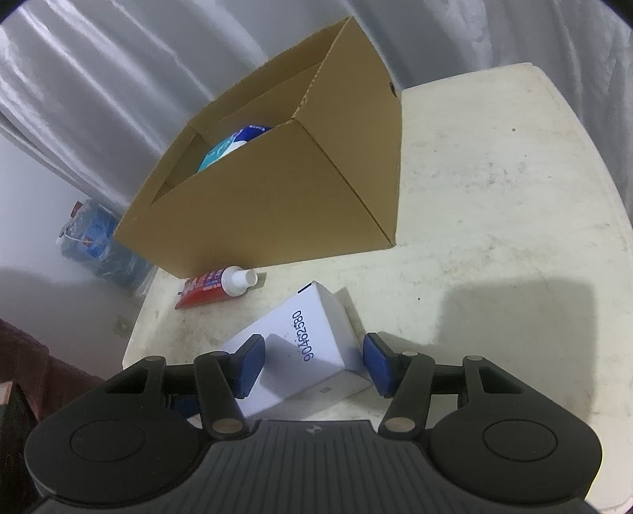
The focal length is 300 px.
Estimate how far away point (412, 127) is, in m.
0.25
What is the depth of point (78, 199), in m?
0.80
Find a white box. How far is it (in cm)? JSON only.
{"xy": [302, 379], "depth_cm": 12.3}
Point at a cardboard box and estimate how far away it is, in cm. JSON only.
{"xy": [313, 188], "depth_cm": 16.0}
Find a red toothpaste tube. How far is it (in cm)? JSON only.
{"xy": [227, 282], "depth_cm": 24.8}
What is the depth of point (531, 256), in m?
0.13
